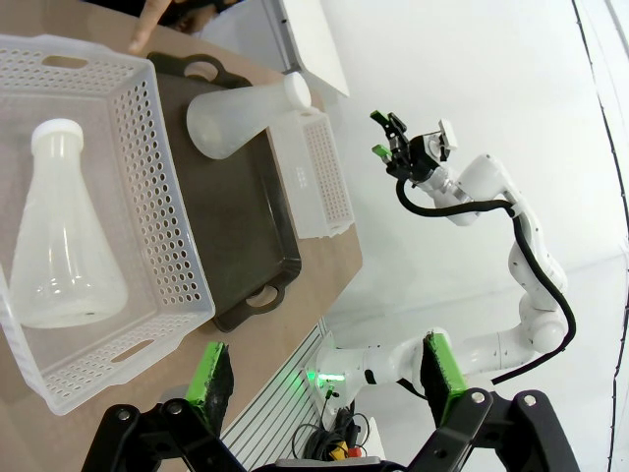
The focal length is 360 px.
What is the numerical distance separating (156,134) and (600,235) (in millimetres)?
2103

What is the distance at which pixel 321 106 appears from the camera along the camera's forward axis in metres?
1.083

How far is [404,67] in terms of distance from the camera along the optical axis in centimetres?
151.1

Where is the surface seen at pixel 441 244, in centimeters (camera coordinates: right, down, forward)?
(71.3, 2.1, 190.1)

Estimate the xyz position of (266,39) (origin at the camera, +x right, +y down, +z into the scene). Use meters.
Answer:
(-0.221, -0.944, 1.485)

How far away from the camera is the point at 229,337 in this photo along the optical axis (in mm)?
486

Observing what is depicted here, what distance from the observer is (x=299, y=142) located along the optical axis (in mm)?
694

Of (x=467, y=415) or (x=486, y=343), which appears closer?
(x=467, y=415)

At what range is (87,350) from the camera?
283mm

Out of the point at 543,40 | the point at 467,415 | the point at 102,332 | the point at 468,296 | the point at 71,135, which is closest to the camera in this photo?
the point at 467,415

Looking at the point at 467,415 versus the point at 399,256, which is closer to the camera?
the point at 467,415

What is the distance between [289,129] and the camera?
69.6 cm

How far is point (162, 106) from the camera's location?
432 millimetres

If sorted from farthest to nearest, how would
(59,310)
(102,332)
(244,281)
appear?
(244,281), (102,332), (59,310)

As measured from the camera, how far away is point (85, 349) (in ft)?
0.921

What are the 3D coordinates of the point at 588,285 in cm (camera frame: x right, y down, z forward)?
(152.7, 25.0, 155.5)

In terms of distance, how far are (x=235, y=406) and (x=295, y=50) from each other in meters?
0.973

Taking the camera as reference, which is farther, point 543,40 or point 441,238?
point 441,238

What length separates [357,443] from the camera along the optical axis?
3.759ft

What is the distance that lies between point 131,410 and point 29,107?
32.2 cm

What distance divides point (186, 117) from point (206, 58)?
4.56 inches

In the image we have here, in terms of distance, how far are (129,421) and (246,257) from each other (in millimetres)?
467

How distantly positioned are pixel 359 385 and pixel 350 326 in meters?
1.240
